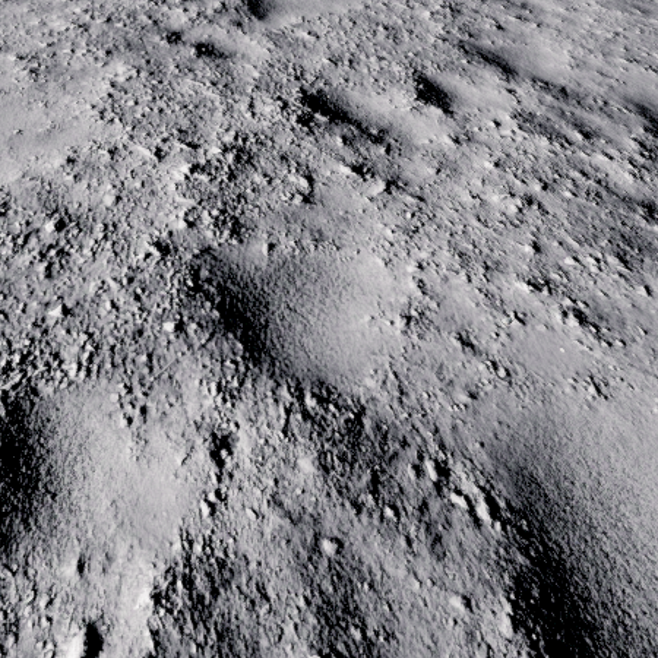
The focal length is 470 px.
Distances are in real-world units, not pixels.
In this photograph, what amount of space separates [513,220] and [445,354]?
4.16ft

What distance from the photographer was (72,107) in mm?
3093

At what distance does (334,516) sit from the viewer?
165cm

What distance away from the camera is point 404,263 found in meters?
2.58

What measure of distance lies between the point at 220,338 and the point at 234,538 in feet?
2.78

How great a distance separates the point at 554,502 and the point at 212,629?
1.28m

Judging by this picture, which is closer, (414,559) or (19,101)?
(414,559)

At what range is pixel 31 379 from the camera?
1.76 meters

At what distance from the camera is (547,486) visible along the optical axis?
74.0 inches

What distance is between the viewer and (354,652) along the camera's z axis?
1.41m

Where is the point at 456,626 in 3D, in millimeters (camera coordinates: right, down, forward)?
(383, 912, 1513)

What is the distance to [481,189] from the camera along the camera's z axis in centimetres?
318

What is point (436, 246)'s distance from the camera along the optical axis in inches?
107

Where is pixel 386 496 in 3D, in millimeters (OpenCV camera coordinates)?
(198, 601, 1734)

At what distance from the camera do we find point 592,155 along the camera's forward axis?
146 inches

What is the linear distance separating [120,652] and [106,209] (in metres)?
2.08

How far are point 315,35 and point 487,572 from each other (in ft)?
15.5

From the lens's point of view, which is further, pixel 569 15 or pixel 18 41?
pixel 569 15

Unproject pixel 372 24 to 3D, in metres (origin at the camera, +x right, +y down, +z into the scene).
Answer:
(0.43, -3.19, 4.91)

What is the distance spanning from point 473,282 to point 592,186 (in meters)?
1.55

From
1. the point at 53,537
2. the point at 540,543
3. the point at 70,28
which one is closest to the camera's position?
the point at 53,537

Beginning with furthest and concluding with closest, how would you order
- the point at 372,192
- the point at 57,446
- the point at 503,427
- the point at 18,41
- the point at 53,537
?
the point at 18,41, the point at 372,192, the point at 503,427, the point at 57,446, the point at 53,537

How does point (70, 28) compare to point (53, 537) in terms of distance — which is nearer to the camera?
point (53, 537)
